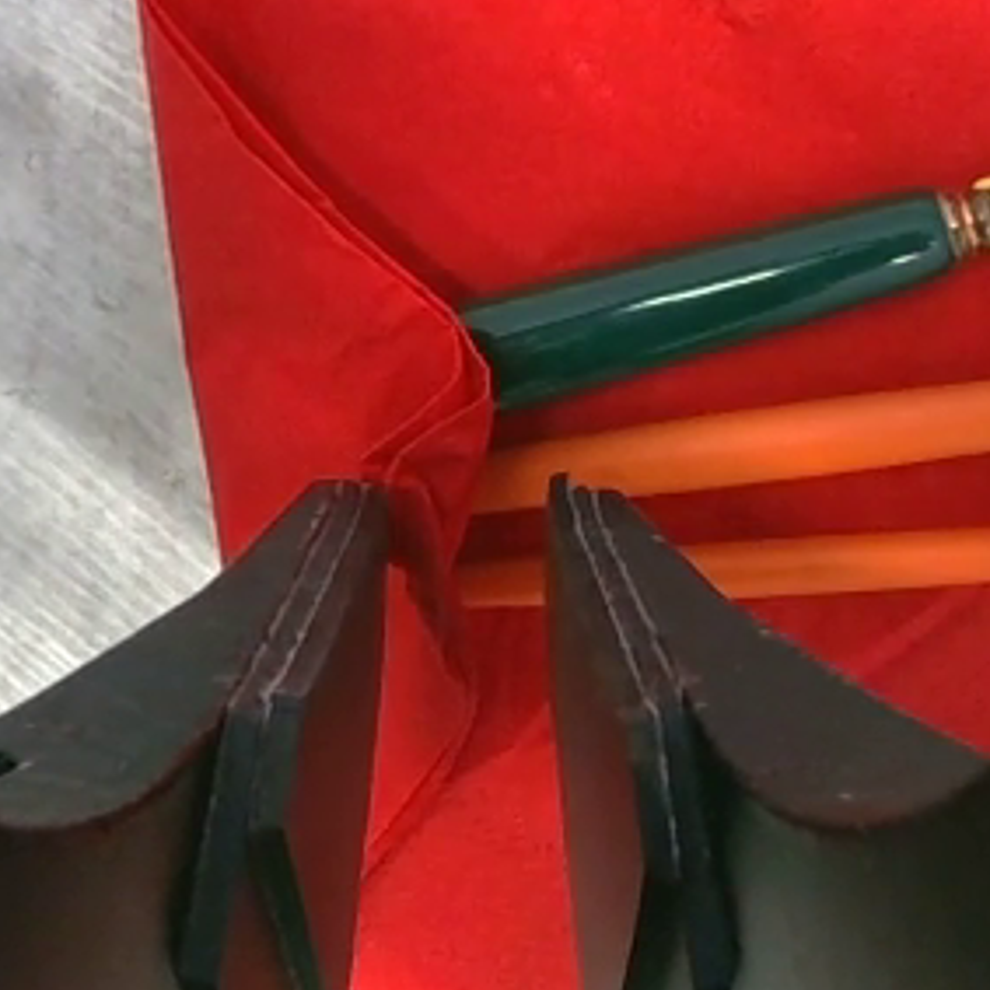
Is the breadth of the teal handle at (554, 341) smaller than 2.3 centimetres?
yes
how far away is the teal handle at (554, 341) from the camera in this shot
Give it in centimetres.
15.7 centimetres
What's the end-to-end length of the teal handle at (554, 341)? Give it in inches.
2.1 inches
